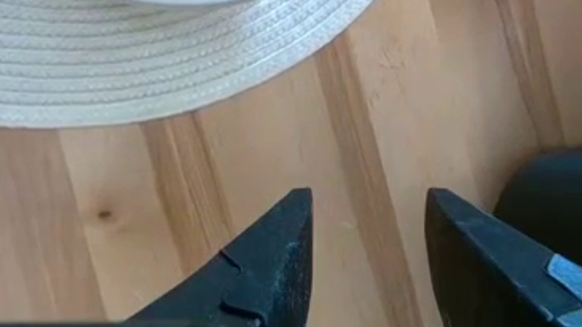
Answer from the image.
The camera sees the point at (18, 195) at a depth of 22.0 cm.
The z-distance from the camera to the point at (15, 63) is 21.6 cm.
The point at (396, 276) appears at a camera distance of 24.8 cm.
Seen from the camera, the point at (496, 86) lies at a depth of 25.4 cm.
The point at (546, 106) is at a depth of 25.8 cm.
